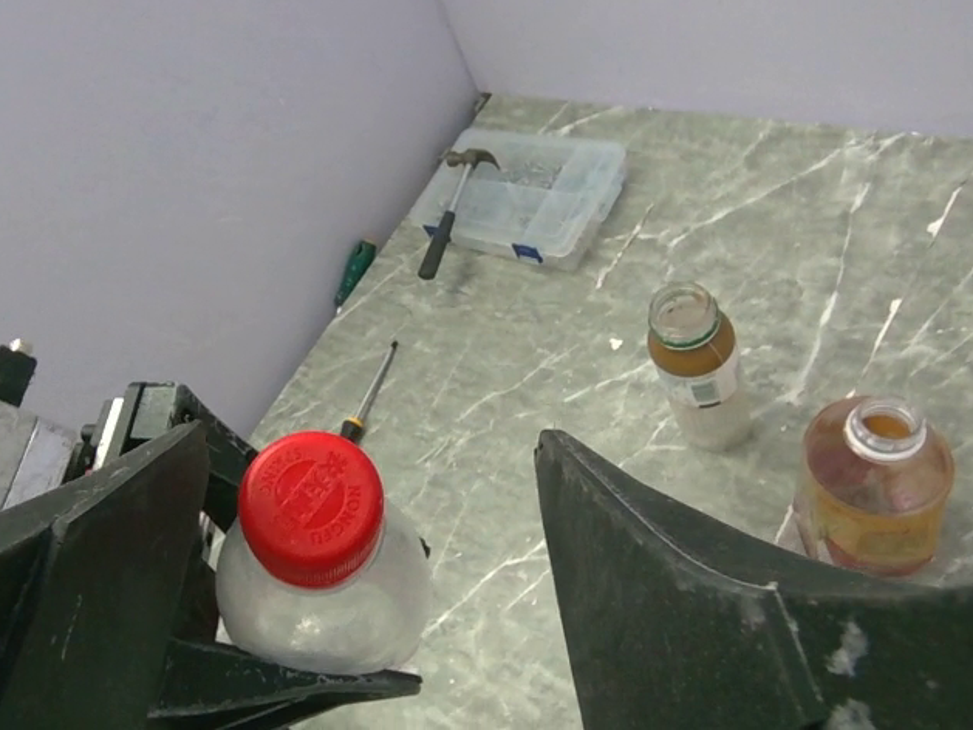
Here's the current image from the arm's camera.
Q1. Which direction should the amber bottle at (871, 491) be nudged, right or left, to bring it sideways toward the short bottle at (692, 376) in the picture?
A1. left

Q2. If a tool must reach the amber bottle at (871, 491) from the side facing the short bottle at (692, 376), is that left or right, from the camera's view?
A2. left

Q3. Scanning the photo from top to bottom, do you reach the amber bottle at (871, 491) after the short bottle at (692, 376)?
A3. yes

